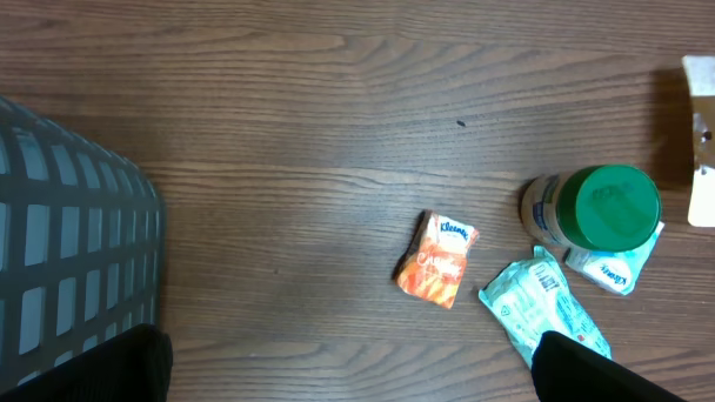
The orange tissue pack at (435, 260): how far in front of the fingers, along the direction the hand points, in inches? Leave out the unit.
8

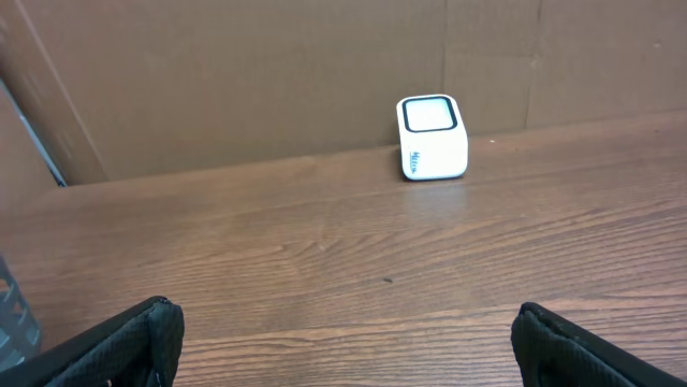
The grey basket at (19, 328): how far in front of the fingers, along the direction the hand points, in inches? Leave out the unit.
4

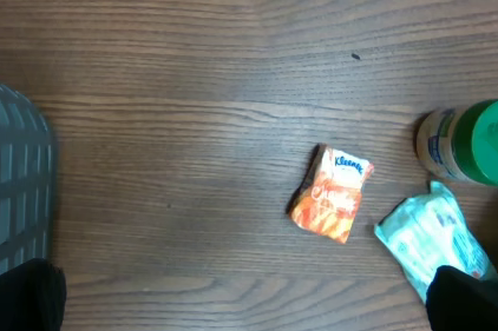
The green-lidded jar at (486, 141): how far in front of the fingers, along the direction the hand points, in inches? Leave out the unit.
7

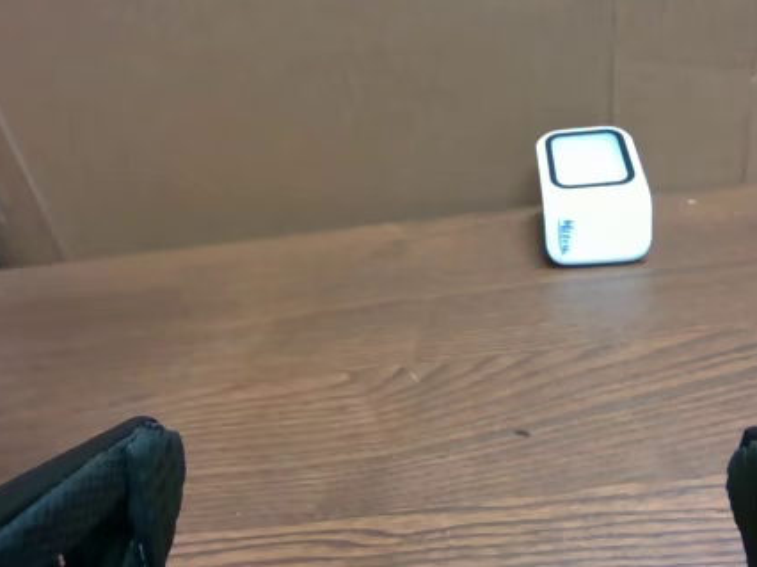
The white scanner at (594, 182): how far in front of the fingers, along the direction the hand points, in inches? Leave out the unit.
16

